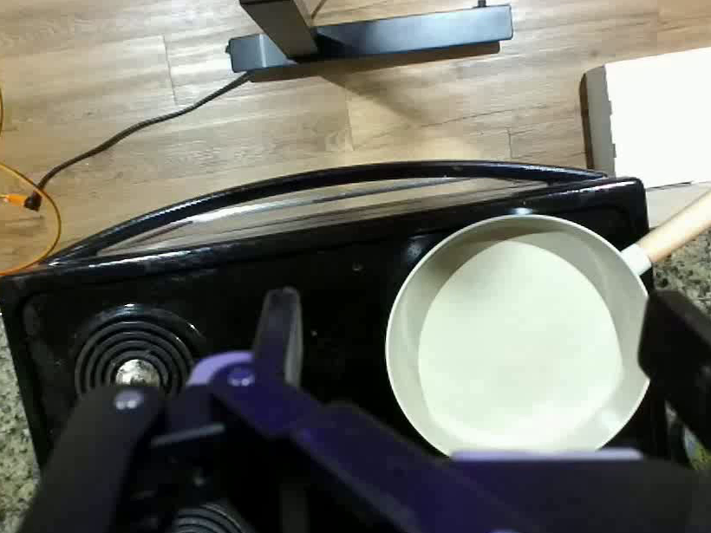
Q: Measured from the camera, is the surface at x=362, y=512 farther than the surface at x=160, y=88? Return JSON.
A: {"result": false}
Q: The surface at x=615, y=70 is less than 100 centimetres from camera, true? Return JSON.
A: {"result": false}
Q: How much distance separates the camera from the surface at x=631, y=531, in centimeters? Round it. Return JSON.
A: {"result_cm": 8}
